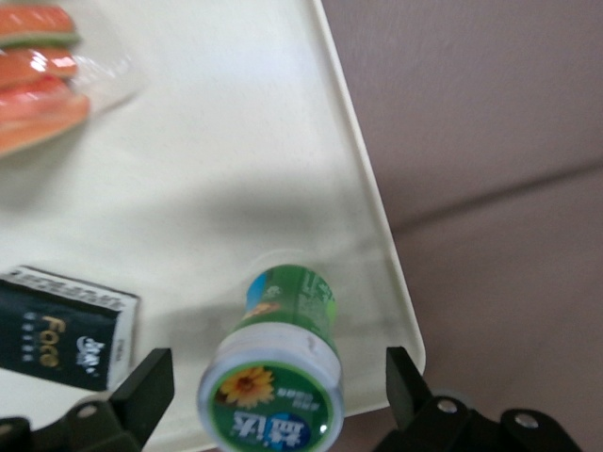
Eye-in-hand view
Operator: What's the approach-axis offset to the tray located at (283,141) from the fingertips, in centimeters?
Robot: 4.2cm
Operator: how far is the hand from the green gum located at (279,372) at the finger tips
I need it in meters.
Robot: 0.030m
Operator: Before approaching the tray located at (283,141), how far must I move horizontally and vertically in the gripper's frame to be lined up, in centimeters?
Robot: 0.2cm left, then 9.2cm up
